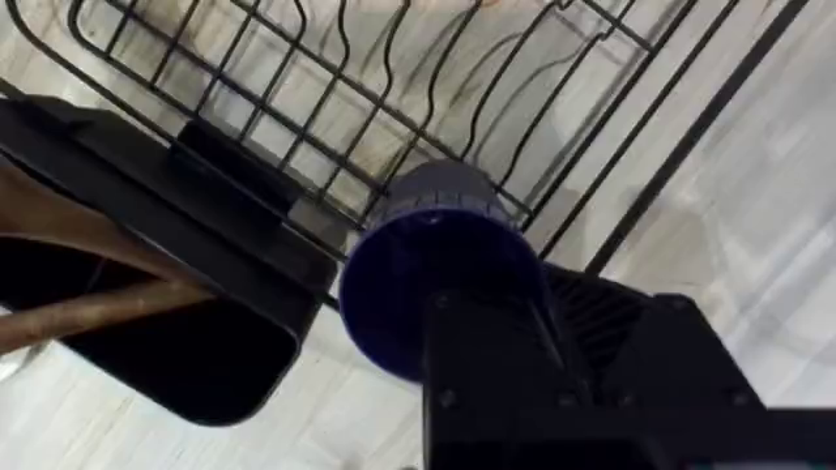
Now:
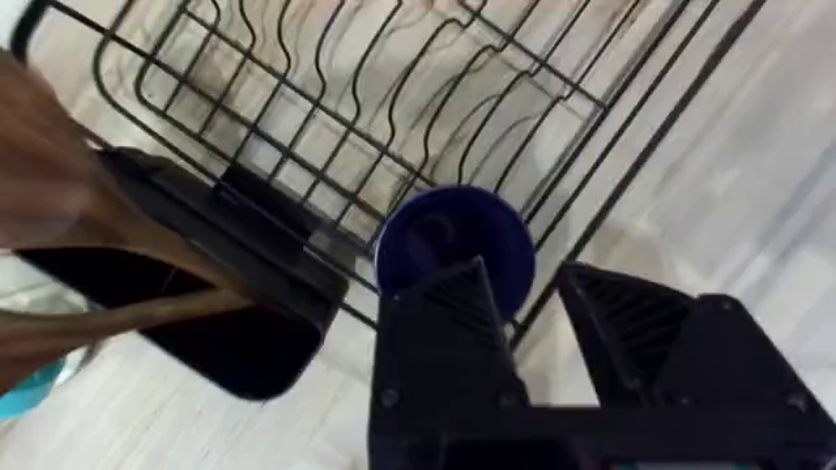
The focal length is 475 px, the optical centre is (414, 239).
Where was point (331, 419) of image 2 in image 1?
[320, 417]
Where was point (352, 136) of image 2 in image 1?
[340, 85]
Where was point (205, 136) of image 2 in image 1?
[160, 84]
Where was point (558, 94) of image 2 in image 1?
[595, 32]
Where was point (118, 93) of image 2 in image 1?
[52, 30]
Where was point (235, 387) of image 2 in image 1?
[190, 408]
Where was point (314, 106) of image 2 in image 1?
[292, 47]
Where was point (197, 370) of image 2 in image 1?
[139, 388]
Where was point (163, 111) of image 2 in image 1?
[106, 53]
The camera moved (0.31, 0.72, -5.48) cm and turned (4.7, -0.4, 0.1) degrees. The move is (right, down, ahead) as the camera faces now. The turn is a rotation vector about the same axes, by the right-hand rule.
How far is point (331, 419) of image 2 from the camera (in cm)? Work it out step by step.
Match in image 1: (320, 417)
Lens distortion: small
With the camera's turn undone = (320, 417) rotated by (-4.7, 0.4, -0.1) degrees = (321, 463)
Shift in y = 463 - 419 = 44 px
Pixels from centre = 463 - 239 = 224 px
Depth = (focal length * move down - pixels from centre * move ahead) / shift = (475 * 0.72 - 224 * (-5.48)) / 44 = (342 - (-1227.52)) / 44 = 1569.52 / 44 = 35.7 cm
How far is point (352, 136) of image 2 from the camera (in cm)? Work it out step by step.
Match in image 1: (340, 85)
Lens distortion: small
With the camera's turn undone = (340, 85) rotated by (-4.7, 0.4, -0.1) degrees = (345, 127)
Shift in y = 127 - 136 = -9 px, too small to triangulate
Depth ~ 33.9 cm
